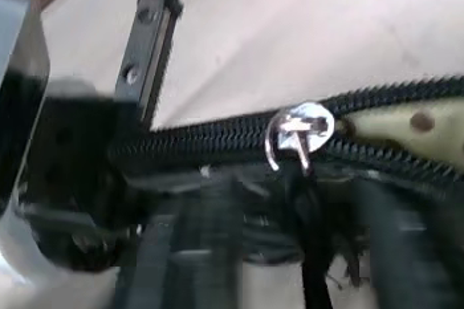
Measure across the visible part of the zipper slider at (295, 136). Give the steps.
Real size: about 1.0 cm
Opposite edges: (270, 121), (317, 149)
Size in the image = sqrt((317 - 270)^2 + (149 - 121)^2) = 55 px
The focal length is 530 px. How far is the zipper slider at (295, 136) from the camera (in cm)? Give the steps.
Depth = focal length * real size / size in the image = 530 * 1.0 / 55 = 9.6 cm
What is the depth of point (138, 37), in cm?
15.1
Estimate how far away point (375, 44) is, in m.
0.265
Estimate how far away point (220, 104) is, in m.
0.298
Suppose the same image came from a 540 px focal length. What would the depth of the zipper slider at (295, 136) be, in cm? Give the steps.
Depth = focal length * real size / size in the image = 540 * 1.0 / 55 = 9.8 cm
